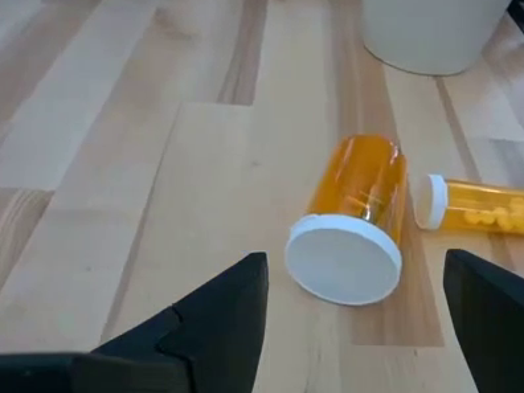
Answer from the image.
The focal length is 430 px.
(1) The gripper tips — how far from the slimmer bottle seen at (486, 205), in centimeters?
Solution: 12.2
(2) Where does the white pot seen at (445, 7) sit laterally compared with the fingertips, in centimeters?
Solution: right by 7.3
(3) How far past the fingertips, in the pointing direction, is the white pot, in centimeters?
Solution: 20.7
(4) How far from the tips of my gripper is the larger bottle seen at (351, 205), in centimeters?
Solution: 6.0
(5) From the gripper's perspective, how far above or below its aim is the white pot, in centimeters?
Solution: up by 7.6
